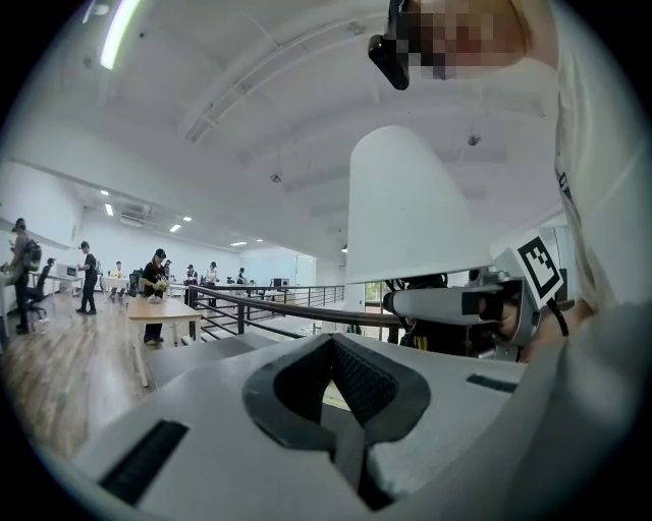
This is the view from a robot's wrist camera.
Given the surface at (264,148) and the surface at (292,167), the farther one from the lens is the surface at (292,167).
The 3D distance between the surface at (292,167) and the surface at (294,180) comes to 0.48 m.
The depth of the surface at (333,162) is 2.98 m.
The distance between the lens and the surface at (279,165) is 3.02 m.
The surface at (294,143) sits 2.46 m from the camera.
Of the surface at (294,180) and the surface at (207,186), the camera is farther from the surface at (294,180).
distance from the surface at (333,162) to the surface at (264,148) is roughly 1.45 m
